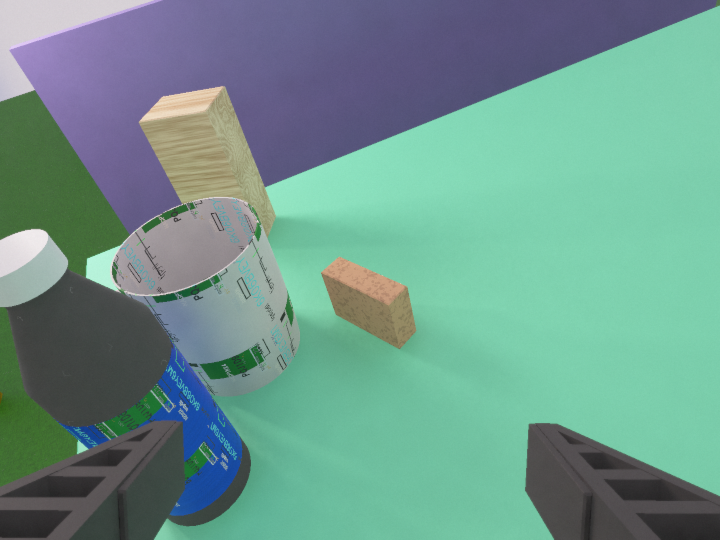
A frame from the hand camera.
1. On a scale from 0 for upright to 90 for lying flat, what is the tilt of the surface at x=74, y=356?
approx. 25°
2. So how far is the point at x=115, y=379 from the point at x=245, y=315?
approx. 105 mm
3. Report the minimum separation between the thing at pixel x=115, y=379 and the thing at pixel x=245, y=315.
approx. 22 mm
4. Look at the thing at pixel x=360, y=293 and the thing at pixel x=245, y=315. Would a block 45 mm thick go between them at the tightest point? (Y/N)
N
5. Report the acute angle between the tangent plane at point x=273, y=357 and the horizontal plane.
approx. 86°
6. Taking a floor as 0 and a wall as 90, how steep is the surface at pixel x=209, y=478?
approx. 90°
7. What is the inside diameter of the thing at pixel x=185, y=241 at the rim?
approx. 93 mm
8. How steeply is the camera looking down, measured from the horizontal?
approx. 41°
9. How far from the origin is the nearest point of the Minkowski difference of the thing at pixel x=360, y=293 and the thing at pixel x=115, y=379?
approx. 111 mm
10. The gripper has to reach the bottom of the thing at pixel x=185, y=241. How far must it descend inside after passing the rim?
approx. 100 mm
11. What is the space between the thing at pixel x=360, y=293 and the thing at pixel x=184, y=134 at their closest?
approx. 123 mm
